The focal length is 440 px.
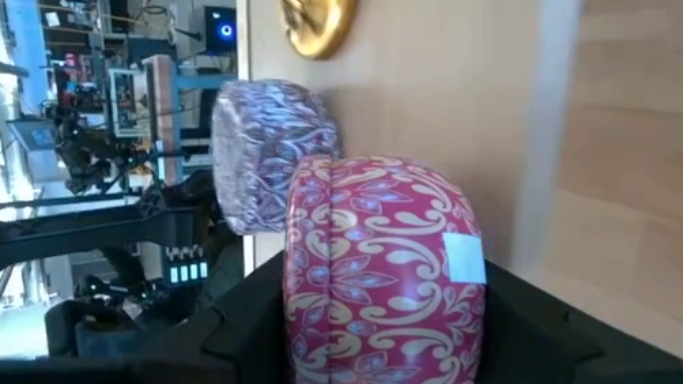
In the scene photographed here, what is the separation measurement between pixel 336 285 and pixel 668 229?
201 mm

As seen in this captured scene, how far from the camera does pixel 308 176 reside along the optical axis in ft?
0.296

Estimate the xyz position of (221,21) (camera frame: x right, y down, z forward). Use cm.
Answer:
(-67.4, -95.6, 246.8)

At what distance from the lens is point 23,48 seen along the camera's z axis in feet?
14.750

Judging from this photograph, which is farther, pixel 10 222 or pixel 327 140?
pixel 10 222

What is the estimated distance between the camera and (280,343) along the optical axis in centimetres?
8.2

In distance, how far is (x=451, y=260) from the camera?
81 mm

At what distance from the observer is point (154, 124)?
5.883 ft

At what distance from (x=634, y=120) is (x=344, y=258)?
7.98 inches

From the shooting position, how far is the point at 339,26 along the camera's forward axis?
159 mm

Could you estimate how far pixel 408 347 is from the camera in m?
0.076

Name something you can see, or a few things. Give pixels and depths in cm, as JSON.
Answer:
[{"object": "pink cup", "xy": [380, 286], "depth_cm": 7.6}]

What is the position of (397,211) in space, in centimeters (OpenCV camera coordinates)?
(1.1, 0.4, 8.3)

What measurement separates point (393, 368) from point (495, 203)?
0.167 ft

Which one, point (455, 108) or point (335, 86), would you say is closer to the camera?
point (455, 108)

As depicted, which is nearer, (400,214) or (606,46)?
(400,214)

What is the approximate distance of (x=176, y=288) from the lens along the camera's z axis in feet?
6.693
